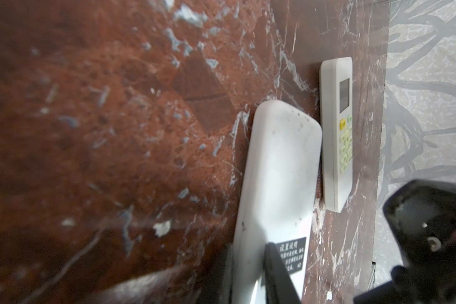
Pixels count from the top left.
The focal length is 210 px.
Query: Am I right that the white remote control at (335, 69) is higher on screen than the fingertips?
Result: Yes.
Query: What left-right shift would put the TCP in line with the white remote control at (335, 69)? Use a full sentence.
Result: The lateral move that lines the hand up with the white remote control at (335, 69) is 2.7 in to the right.
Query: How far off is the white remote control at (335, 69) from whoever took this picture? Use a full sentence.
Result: Seen from the camera, the white remote control at (335, 69) lies at a depth of 6.4 in.
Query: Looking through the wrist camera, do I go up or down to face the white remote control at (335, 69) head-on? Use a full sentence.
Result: To point right at the white remote control at (335, 69), the image-frame shift for the gripper is up.
